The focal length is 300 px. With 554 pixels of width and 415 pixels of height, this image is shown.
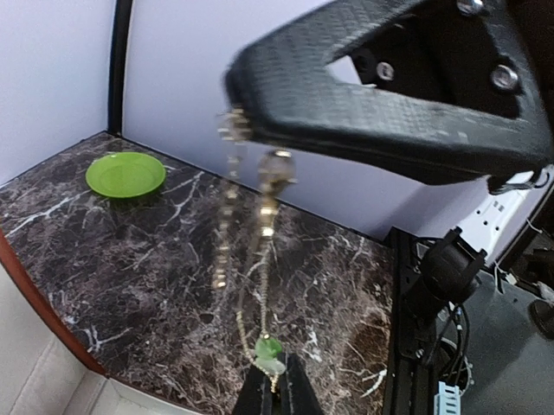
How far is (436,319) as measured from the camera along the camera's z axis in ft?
1.320

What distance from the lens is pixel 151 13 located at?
1.738 feet

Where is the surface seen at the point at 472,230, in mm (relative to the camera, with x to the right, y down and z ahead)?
(262, 28, 323)

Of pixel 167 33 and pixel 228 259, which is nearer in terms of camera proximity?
pixel 228 259

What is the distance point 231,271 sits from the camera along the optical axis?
0.408 m

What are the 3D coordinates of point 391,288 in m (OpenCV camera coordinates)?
(0.202, 0.131, 0.452)

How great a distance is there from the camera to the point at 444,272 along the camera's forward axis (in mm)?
326

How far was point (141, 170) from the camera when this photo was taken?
0.527 m

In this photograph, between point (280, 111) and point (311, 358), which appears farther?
point (311, 358)

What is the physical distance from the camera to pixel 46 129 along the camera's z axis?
48.9cm

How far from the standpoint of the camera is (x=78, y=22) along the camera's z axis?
44.2 centimetres

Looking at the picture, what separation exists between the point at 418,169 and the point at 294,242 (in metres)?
0.423

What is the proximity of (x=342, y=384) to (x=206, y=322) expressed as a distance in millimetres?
180

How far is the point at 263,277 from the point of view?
0.398 metres

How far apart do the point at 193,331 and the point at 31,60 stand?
1.826 ft

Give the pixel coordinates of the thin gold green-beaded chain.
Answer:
[264, 217]

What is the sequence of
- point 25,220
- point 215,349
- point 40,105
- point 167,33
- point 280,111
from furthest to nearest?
point 167,33 → point 40,105 → point 25,220 → point 215,349 → point 280,111

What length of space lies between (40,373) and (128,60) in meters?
0.692
